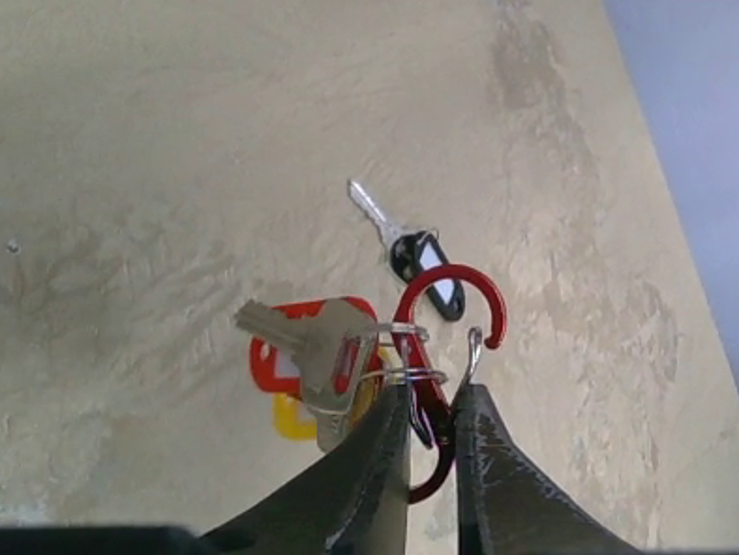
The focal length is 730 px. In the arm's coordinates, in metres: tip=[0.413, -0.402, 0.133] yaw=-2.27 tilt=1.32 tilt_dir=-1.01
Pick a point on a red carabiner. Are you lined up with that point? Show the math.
Red carabiner: at (432, 402)
Spot straight below the gripper: (145, 443)
Gap right in the picture ~ -0.005 m, ignoring height (the point only appears right of the landing spot because of the viewpoint)
Gap up in the picture ~ -0.002 m
Picture right, in the arm's axes = (cos(yaw), sin(yaw)) = (cos(-2.27), sin(-2.27)) = (-0.644, -0.765)
Picture up, in the arm's axes = (-sin(yaw), cos(yaw)) = (0.765, -0.644)
Move = gap right * picture right + gap up * picture up = -0.005 * (-0.644, -0.765) + (-0.002) * (0.765, -0.644) = (0.002, 0.005) m
Goal = tip + move = (0.413, -0.402) + (0.002, 0.005) = (0.415, -0.397) m
Distance to move = sqrt(0.002**2 + 0.005**2) = 0.005 m
Lined up (within 0.02 m)? 0.005 < 0.02, so yes
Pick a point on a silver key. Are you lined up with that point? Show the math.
Silver key: at (331, 345)
Spot straight below the gripper: (145, 443)
Gap right in the picture ~ -0.006 m, ignoring height (the point only appears right of the landing spot because of the viewpoint)
Gap up in the picture ~ 0.015 m
Picture right, in the arm's axes = (cos(yaw), sin(yaw)) = (cos(-2.27), sin(-2.27)) = (-0.644, -0.765)
Picture up, in the arm's axes = (-sin(yaw), cos(yaw)) = (0.765, -0.644)
Move = gap right * picture right + gap up * picture up = -0.006 * (-0.644, -0.765) + 0.015 * (0.765, -0.644) = (0.015, -0.005) m
Goal = tip + move = (0.413, -0.402) + (0.015, -0.005) = (0.428, -0.407) m
Distance to move = sqrt(0.015**2 + (-0.005)**2) = 0.016 m
Lined up (within 0.02 m)? 0.016 < 0.02, so yes
